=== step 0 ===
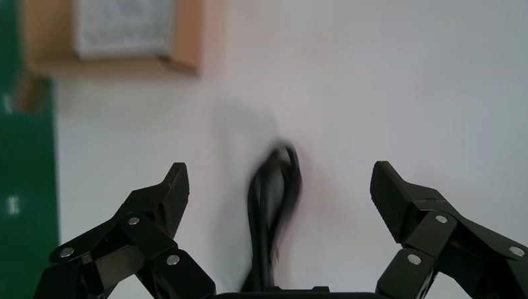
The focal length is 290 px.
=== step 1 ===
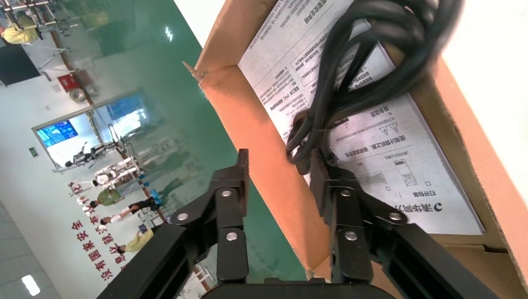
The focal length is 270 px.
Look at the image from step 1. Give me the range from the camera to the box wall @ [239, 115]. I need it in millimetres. 285 millimetres.
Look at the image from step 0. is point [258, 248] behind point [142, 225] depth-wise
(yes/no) Yes.
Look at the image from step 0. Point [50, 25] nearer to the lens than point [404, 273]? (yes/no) No.
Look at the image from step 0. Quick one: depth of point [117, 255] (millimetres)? 98 millimetres.
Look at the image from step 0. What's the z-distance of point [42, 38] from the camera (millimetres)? 330 millimetres.
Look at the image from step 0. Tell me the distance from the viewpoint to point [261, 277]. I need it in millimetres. 265 millimetres.
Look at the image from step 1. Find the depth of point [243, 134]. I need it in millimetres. 282 millimetres.
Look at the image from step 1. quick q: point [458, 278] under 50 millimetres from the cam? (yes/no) No.
